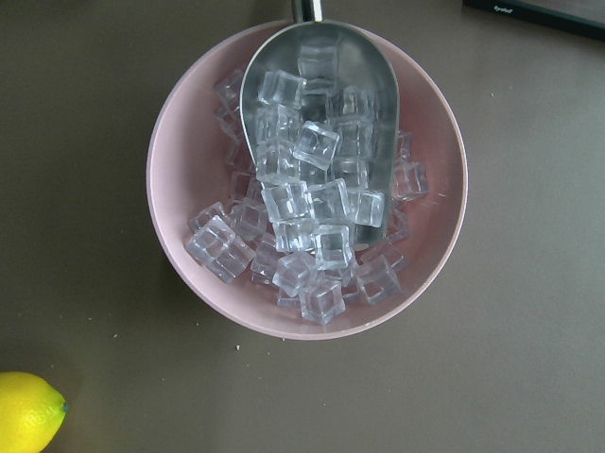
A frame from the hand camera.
Question: Are the camera and the surface at (151, 193) more than 20 centimetres apart? Write 1 for yes and 0 for no.
Answer: 1

Question: At what distance from the camera does the surface at (458, 280) appear in centimeters? Answer in a sentence.
Answer: That's 37.4 centimetres.

Question: Is the surface at (169, 396) at a shallower depth than the surface at (314, 307)? Write 1 for yes and 0 for no.
Answer: 0

Question: Guess how far the surface at (269, 170) is from the lens. [centimeters] Tell me briefly.
Answer: Close to 28.0 centimetres.

